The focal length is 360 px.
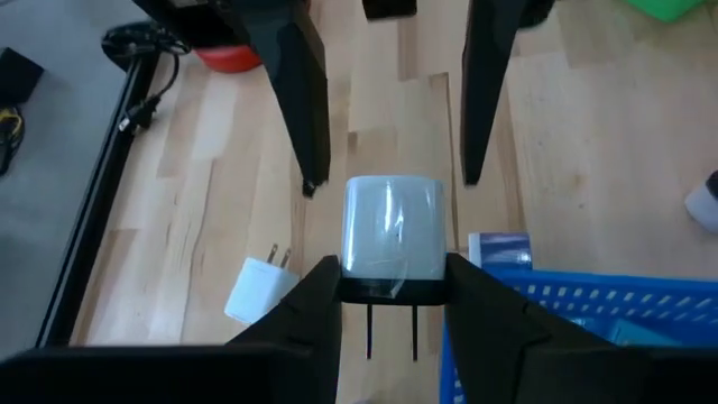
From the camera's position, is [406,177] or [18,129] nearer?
[406,177]

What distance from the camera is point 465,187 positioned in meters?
0.261

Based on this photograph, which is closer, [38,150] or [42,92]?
[38,150]

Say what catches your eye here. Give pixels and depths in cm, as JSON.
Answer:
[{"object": "small white charger", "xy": [390, 225], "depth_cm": 8.9}]

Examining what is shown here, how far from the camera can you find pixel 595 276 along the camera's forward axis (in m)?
0.163

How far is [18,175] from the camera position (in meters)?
2.132

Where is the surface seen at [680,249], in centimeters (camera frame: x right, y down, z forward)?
(17.8, 2.5, 20.1)

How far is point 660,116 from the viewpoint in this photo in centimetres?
23.3

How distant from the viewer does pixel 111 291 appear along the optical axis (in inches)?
13.50

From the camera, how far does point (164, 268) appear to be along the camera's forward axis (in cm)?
33.0

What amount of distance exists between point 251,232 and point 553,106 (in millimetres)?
256

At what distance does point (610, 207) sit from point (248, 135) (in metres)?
0.305

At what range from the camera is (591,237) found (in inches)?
8.67

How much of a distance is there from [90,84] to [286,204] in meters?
2.602

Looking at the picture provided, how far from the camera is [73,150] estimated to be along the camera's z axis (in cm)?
202.2

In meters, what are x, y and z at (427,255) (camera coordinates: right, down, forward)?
(0.016, 0.012, 0.088)

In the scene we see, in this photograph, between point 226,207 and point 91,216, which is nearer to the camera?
point 226,207

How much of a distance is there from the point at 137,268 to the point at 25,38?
3647 millimetres
